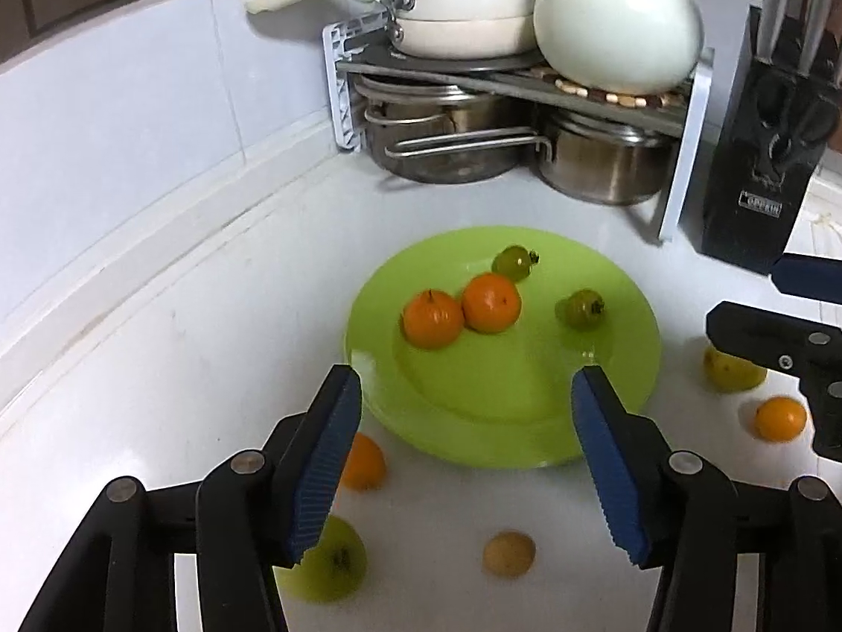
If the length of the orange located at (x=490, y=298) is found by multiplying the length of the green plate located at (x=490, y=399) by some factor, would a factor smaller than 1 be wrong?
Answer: No.
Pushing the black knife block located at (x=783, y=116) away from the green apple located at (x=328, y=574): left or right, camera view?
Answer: Right.
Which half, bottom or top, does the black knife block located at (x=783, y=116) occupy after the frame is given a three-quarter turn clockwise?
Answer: Top.
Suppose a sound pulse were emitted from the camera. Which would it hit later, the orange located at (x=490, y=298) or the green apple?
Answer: The orange.
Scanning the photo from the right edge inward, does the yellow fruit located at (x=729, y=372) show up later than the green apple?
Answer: No.
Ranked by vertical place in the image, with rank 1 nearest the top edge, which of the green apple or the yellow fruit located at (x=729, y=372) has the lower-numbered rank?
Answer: The yellow fruit.
